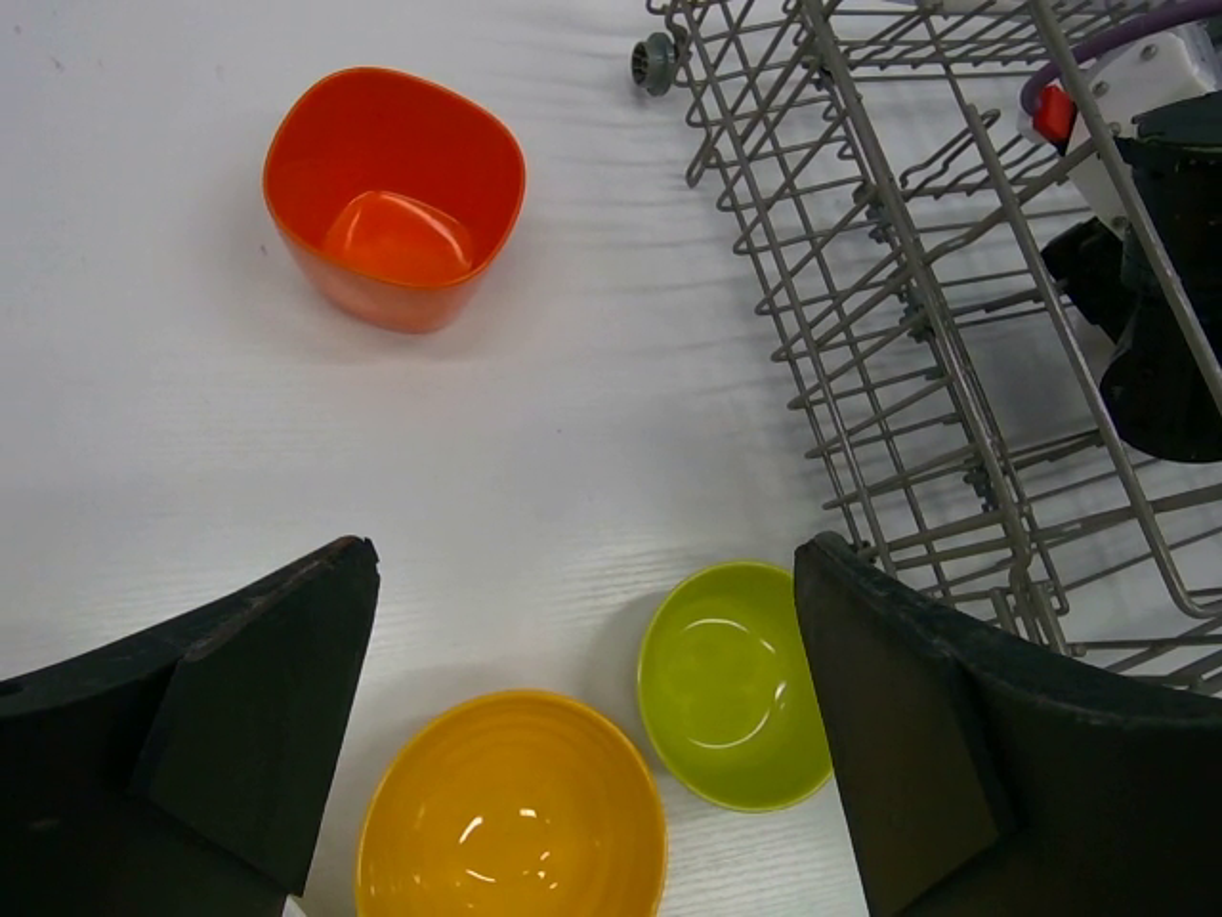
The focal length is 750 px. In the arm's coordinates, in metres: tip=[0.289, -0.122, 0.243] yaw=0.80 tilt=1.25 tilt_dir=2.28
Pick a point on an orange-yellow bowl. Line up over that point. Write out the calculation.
Orange-yellow bowl: pixel (520, 810)
Where the gripper would land: (473, 663)
Offset right in the picture ≈ 0.025 m
Offset up in the picture ≈ -0.066 m
Picture right, in the arm's axes = (cos(yaw), sin(yaw)) = (cos(0.80), sin(0.80)) = (0.697, 0.717)
Picture up, in the arm's axes = (-sin(yaw), cos(yaw)) = (-0.717, 0.697)
Move = offset right * picture right + offset up * picture up = 0.025 * (0.697, 0.717) + (-0.066) * (-0.717, 0.697) = (0.065, -0.028) m
Goal = tip + move = (0.289, -0.122) + (0.065, -0.028) = (0.354, -0.150) m
Distance to move = sqrt(0.065^2 + (-0.028)^2) = 0.071 m
Already lined up (within 0.02 m)? 0.071 >= 0.02, so no
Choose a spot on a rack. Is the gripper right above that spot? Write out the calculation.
Rack: pixel (892, 205)
Where the gripper would land: (473, 663)
Offset right in the picture ≈ 0.140 m
Offset up in the picture ≈ 0.166 m
Picture right, in the arm's axes = (cos(yaw), sin(yaw)) = (cos(0.80), sin(0.80)) = (0.697, 0.717)
Picture up, in the arm's axes = (-sin(yaw), cos(yaw)) = (-0.717, 0.697)
Move = offset right * picture right + offset up * picture up = 0.140 * (0.697, 0.717) + 0.166 * (-0.717, 0.697) = (-0.021, 0.216) m
Goal = tip + move = (0.289, -0.122) + (-0.021, 0.216) = (0.268, 0.094) m
Distance to move = sqrt((-0.021)^2 + 0.216^2) = 0.217 m
Lined up (within 0.02 m)? 0.217 >= 0.02, so no
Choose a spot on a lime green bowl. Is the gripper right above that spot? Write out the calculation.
Lime green bowl: pixel (728, 702)
Where the gripper would land: (473, 663)
Offset right in the picture ≈ 0.131 m
Offset up in the picture ≈ -0.017 m
Picture right, in the arm's axes = (cos(yaw), sin(yaw)) = (cos(0.80), sin(0.80)) = (0.697, 0.717)
Picture up, in the arm's axes = (-sin(yaw), cos(yaw)) = (-0.717, 0.697)
Move = offset right * picture right + offset up * picture up = 0.131 * (0.697, 0.717) + (-0.017) * (-0.717, 0.697) = (0.103, 0.082) m
Goal = tip + move = (0.289, -0.122) + (0.103, 0.082) = (0.392, -0.040) m
Distance to move = sqrt(0.103^2 + 0.082^2) = 0.132 m
Lined up (within 0.02 m)? 0.132 >= 0.02, so no
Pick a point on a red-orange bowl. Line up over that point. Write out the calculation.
Red-orange bowl: pixel (392, 176)
Where the gripper would land: (473, 663)
Offset right in the picture ≈ -0.061 m
Offset up in the picture ≈ 0.246 m
Picture right, in the arm's axes = (cos(yaw), sin(yaw)) = (cos(0.80), sin(0.80)) = (0.697, 0.717)
Picture up, in the arm's axes = (-sin(yaw), cos(yaw)) = (-0.717, 0.697)
Move = offset right * picture right + offset up * picture up = -0.061 * (0.697, 0.717) + 0.246 * (-0.717, 0.697) = (-0.219, 0.128) m
Goal = tip + move = (0.289, -0.122) + (-0.219, 0.128) = (0.070, 0.006) m
Distance to move = sqrt((-0.219)^2 + 0.128^2) = 0.254 m
Already lined up (within 0.02 m)? 0.254 >= 0.02, so no
